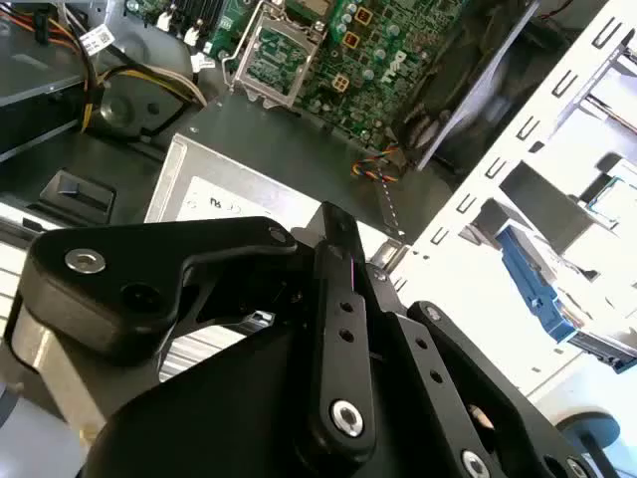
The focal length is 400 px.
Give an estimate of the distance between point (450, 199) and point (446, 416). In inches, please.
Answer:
Best guess: 6in.
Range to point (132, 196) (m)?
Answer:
About 0.31m.
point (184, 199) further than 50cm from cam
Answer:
No.
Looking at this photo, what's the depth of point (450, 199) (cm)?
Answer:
Its depth is about 20cm.
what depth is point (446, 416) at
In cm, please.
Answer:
It's 7cm away.
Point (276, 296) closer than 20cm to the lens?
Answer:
Yes.
